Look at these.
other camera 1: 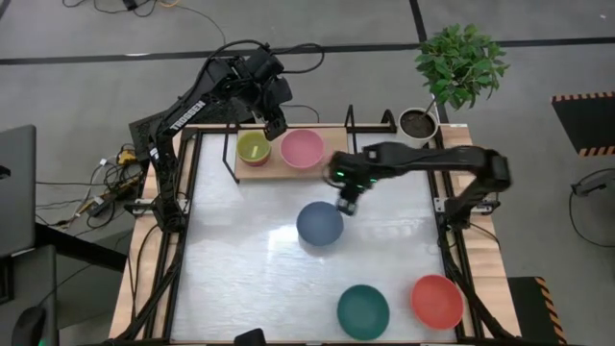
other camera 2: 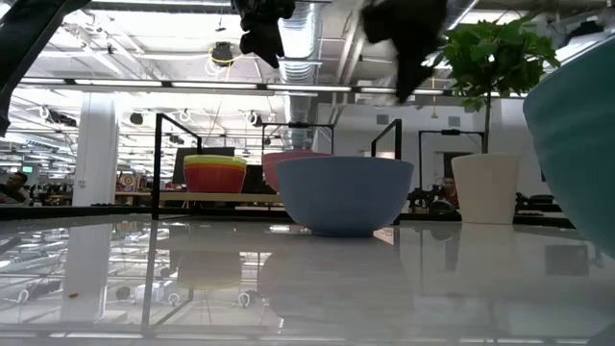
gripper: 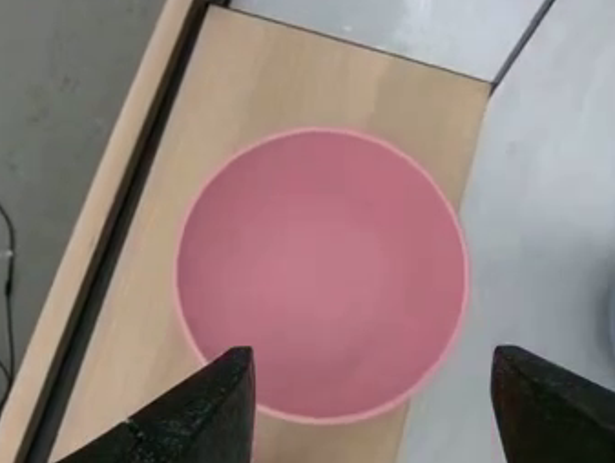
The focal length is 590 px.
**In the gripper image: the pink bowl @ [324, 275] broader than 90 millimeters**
yes

